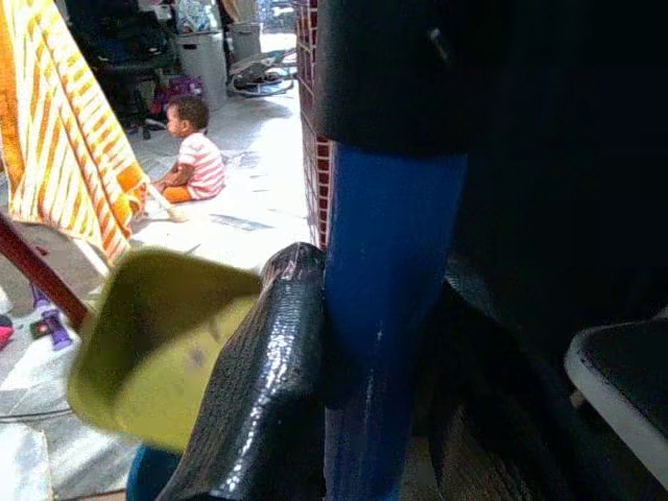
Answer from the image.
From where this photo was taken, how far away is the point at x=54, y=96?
Approximately 1149mm.
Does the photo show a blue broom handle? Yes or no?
Yes.
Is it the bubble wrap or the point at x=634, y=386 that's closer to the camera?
Not found.
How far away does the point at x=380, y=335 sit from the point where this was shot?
Approximately 69mm.
